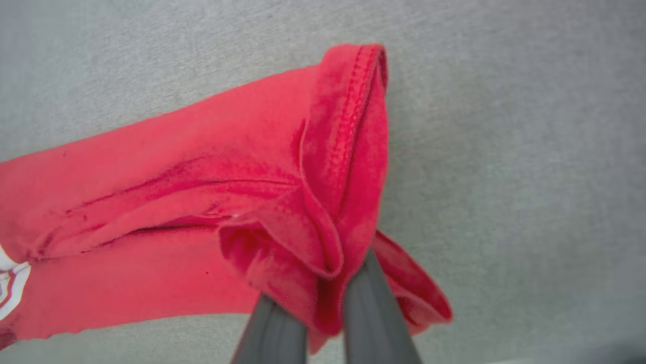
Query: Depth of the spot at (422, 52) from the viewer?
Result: 13.3 cm.
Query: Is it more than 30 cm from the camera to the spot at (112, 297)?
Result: No.
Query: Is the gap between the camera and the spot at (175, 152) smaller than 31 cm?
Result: Yes.
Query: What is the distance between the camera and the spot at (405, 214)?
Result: 13.4 cm.
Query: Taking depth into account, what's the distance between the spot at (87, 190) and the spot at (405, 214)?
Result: 20.5 cm.
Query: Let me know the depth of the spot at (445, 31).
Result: 13.1 cm.
